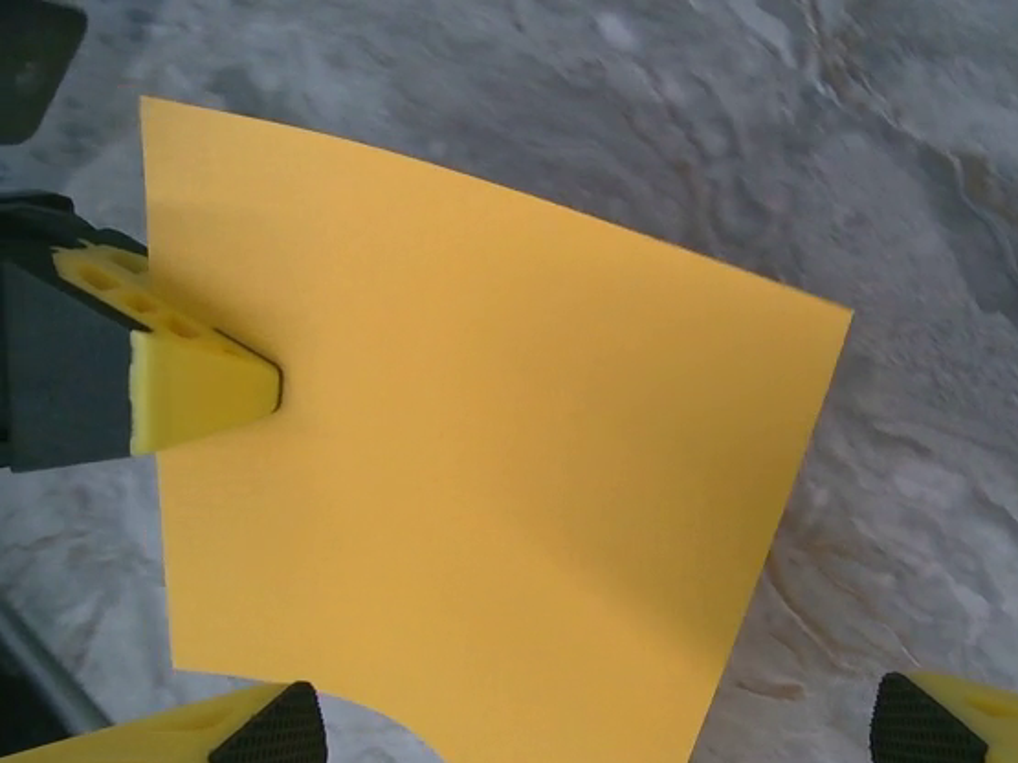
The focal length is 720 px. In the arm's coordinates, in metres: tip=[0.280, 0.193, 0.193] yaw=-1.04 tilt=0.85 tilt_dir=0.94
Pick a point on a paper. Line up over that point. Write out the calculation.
Paper: at (496, 523)
Going straight down, the gripper lands at: (807, 686)
Offset right in the picture ≈ -0.062 m
Offset up in the picture ≈ 0.045 m
Picture right, in the arm's axes = (cos(yaw), sin(yaw)) = (cos(-1.04), sin(-1.04)) = (0.506, -0.862)
Picture up, in the arm's axes = (-sin(yaw), cos(yaw)) = (0.862, 0.506)
Move = offset right * picture right + offset up * picture up = -0.062 * (0.506, -0.862) + 0.045 * (0.862, 0.506) = (0.007, 0.076) m
New position = tip + move = (0.280, 0.193) + (0.007, 0.076) = (0.287, 0.269) m
Distance to move = sqrt(0.007^2 + 0.076^2) = 0.076 m
Lined up already (within 0.02 m)? 0.076 >= 0.02, so no
